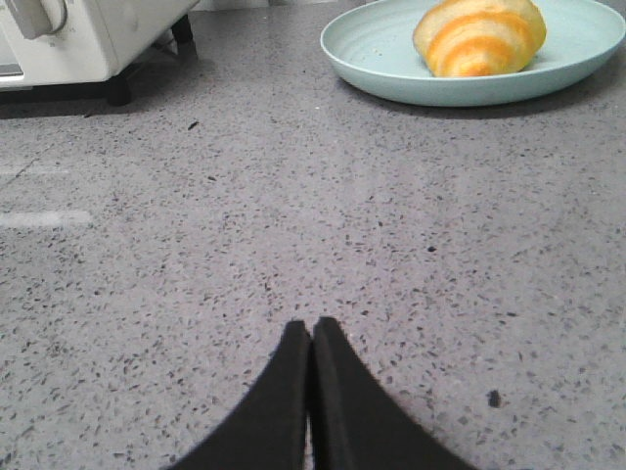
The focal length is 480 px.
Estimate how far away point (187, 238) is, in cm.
22.4
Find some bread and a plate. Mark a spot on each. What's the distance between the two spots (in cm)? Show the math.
Bread: pixel (464, 38), depth ≈ 29.5 cm
Plate: pixel (366, 41), depth ≈ 39.9 cm
Difference across the image ≈ 6.2 cm
Depth difference = 39.9 - 29.5 = 10.4 cm
Total distance = √(difference across the image² + depth difference²) = √(6.2² + 10.4²) = 12.1 cm
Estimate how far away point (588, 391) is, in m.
0.145
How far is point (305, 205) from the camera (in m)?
0.236
